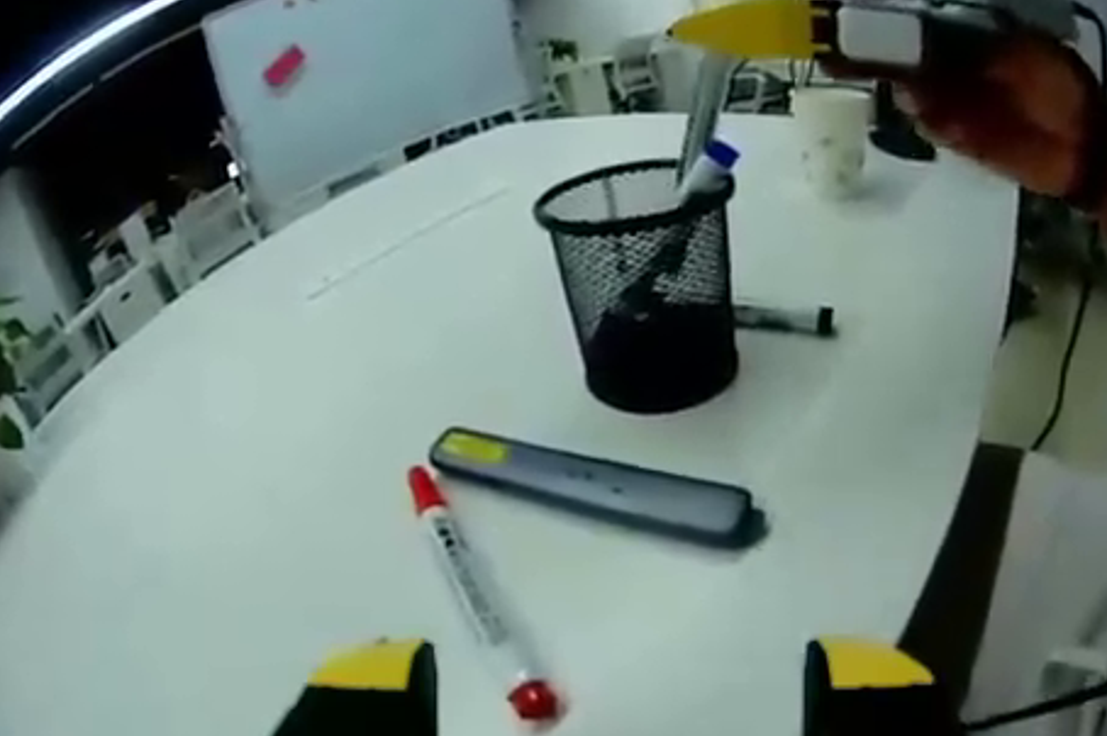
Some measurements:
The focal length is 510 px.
Scanning the image right to left, which of the black marker near [791, 318] or the flat dark laser pointer would the arm reach last?
=> the flat dark laser pointer
In a mirrored copy of this image, which would be further left, the flat dark laser pointer or the black marker near [791, 318]?
=> the black marker
To push the grey marker near [701, 113] toward the red-capped marker near [471, 583], which side of the grey marker near [701, 113] does my hand go on, right or left, from the camera's view?
=> right
Looking at this photo, which side of the blue-capped marker near [718, 162] holds the red-capped marker near [471, 583], left or right?
=> left
If objects in the photo were listed from top to bottom, which of the red-capped marker near [471, 583] or the black marker near [791, 318] would come earlier?
=> the black marker
If this photo were flipped upside down, would the paper cup appear above the flat dark laser pointer?
=> no
